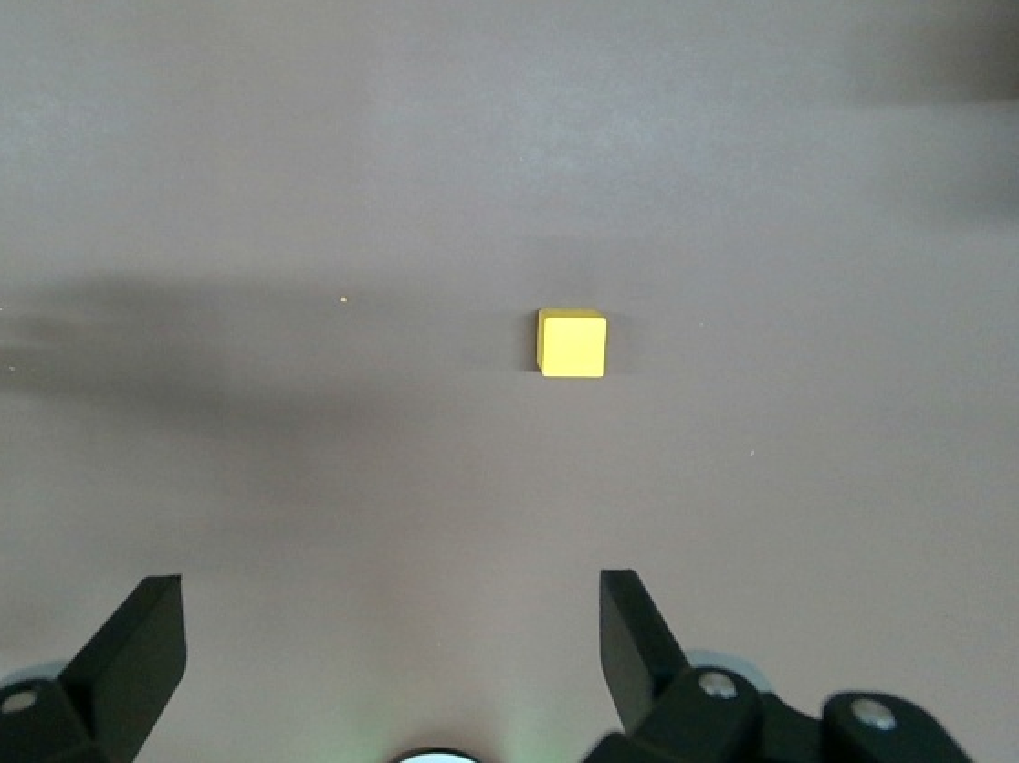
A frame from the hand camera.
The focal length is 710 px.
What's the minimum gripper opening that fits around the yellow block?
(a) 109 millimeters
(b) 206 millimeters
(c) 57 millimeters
c
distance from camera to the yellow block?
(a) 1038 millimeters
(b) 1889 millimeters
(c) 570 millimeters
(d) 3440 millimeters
c
